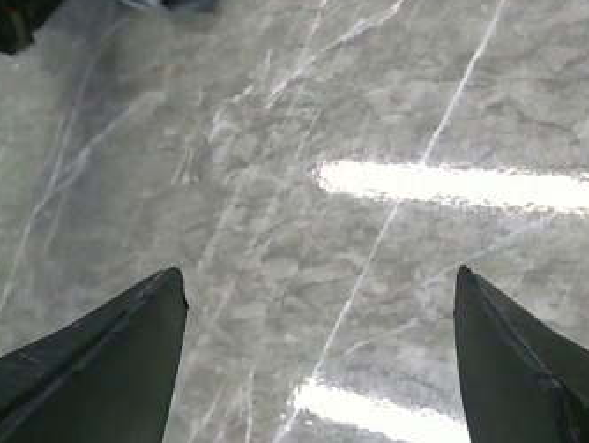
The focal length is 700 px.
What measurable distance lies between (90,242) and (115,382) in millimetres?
417

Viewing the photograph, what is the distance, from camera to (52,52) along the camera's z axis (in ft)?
1.849

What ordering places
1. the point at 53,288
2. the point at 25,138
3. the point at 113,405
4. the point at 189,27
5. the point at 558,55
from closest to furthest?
the point at 113,405 → the point at 558,55 → the point at 189,27 → the point at 53,288 → the point at 25,138

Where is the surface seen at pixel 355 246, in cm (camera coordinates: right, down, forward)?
(3.3, 1.3, 37.4)

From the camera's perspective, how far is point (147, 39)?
1.625 feet

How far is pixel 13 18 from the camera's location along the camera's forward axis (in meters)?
0.467

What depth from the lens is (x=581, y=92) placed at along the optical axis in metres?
0.309

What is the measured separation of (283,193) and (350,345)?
9.7 centimetres

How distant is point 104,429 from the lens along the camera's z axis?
103 mm

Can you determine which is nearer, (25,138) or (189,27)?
(189,27)

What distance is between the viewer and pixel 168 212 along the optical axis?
0.463 metres

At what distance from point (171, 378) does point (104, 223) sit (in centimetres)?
37.7

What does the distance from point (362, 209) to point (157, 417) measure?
0.837 ft

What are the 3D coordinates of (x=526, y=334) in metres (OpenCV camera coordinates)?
(0.035, 0.017, 0.103)

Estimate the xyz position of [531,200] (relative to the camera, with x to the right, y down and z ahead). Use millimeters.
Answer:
(111, -10, 318)

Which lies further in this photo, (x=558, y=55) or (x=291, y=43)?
(x=291, y=43)

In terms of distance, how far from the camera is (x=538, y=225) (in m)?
0.315

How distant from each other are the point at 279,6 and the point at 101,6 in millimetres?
177

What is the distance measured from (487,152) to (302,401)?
6.61 inches

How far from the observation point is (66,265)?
52.2 centimetres

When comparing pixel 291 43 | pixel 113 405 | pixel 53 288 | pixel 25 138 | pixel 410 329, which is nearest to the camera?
pixel 113 405

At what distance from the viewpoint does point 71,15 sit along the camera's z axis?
554 mm
